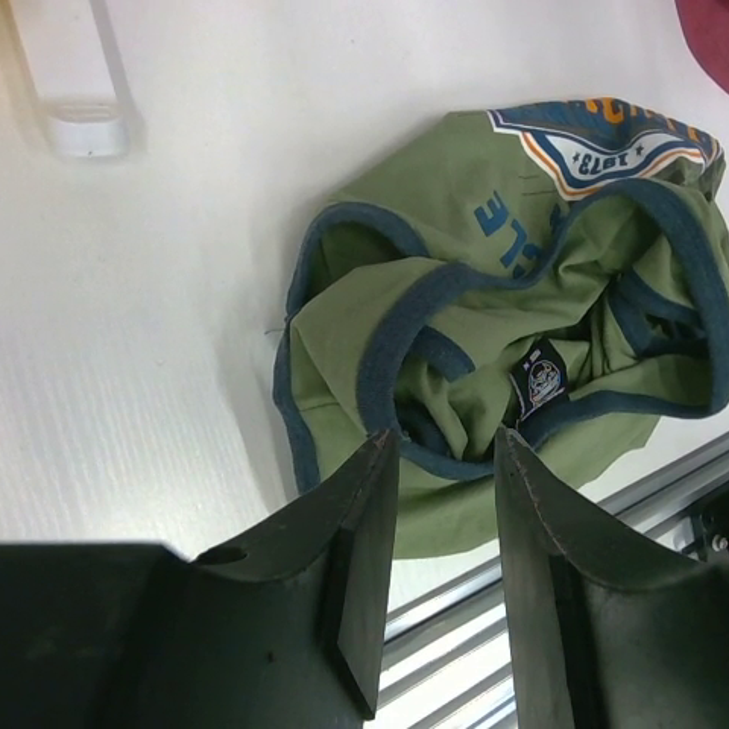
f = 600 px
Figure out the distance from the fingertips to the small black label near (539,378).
16.7 centimetres
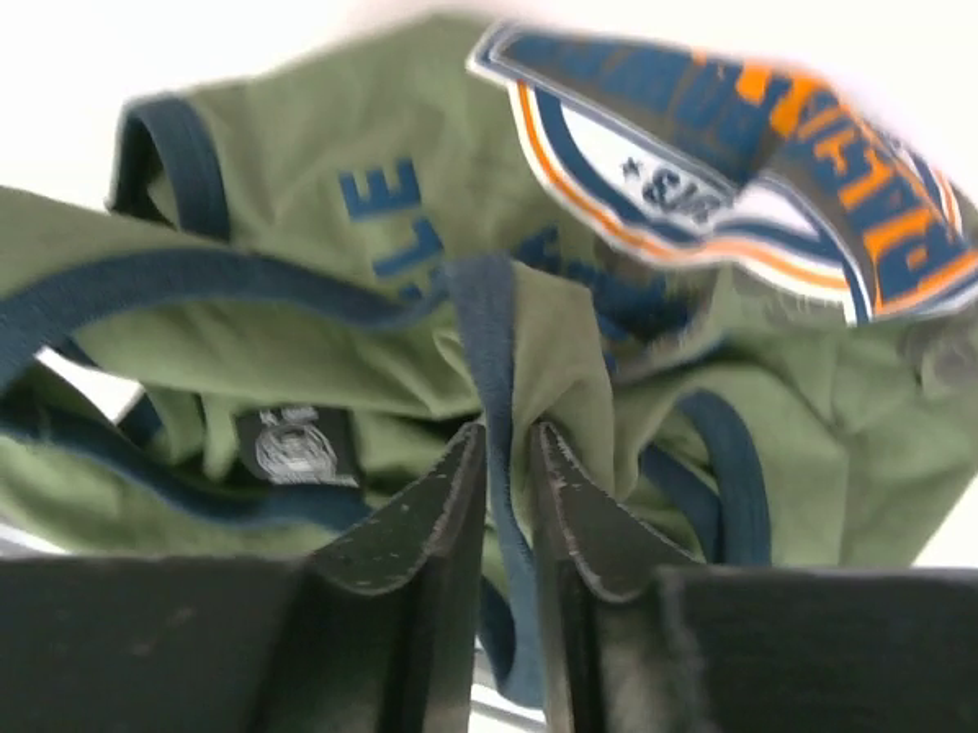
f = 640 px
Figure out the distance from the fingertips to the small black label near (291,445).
11.2 centimetres
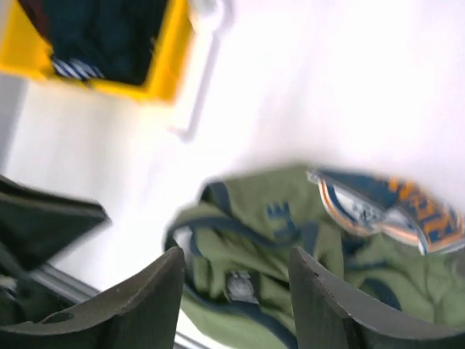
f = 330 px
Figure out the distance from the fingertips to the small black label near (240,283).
23.2 centimetres
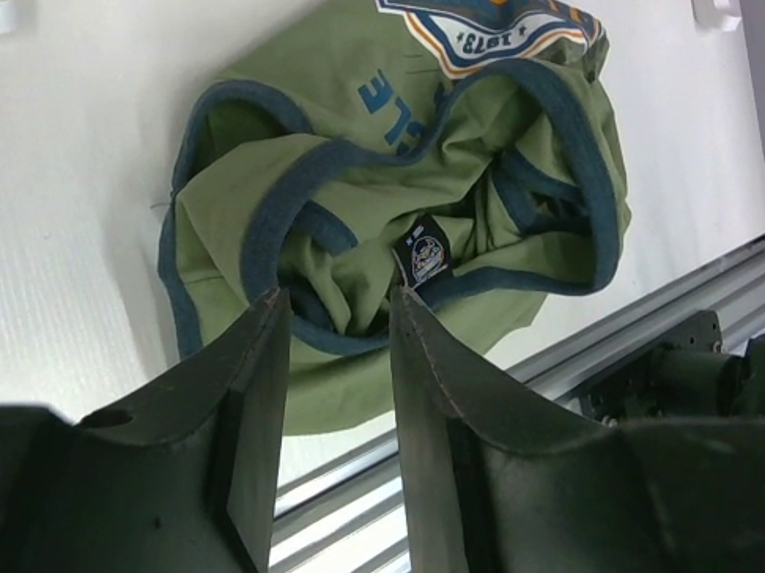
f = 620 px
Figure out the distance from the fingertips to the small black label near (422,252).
17.8 centimetres
